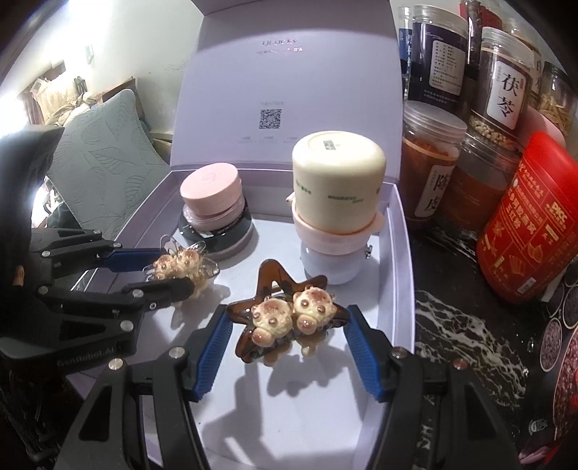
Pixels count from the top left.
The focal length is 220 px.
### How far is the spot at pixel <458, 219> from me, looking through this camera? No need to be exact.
18 cm.

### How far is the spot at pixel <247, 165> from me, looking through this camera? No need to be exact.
18 cm.

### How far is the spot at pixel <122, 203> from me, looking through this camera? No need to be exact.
60 cm.

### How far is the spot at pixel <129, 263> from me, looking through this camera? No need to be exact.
14 cm.

